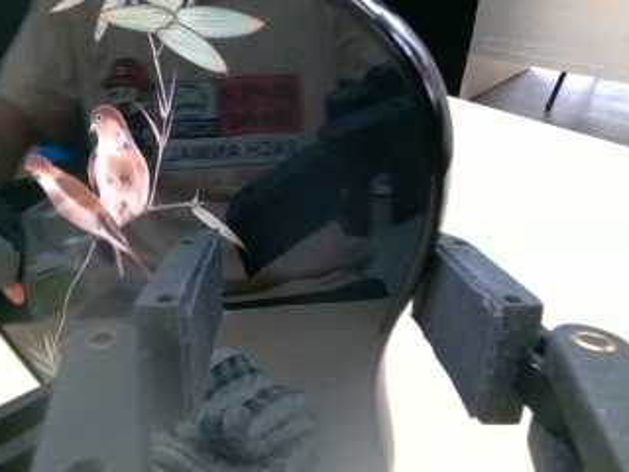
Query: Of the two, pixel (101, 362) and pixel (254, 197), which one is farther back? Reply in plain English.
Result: As for pixel (101, 362) and pixel (254, 197), the farther away is pixel (254, 197).
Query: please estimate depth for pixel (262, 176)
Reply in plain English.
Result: The z-distance from the camera to pixel (262, 176) is 9.4 centimeters.
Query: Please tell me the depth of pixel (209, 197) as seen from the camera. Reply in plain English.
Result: Relative to the camera, pixel (209, 197) sits at a depth of 10.3 centimeters.
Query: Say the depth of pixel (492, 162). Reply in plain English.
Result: The distance between the lens and pixel (492, 162) is 38.9 centimeters.
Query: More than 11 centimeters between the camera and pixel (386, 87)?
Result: no
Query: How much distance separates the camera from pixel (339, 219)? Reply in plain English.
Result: From the lens, pixel (339, 219) is about 9.3 centimeters away.
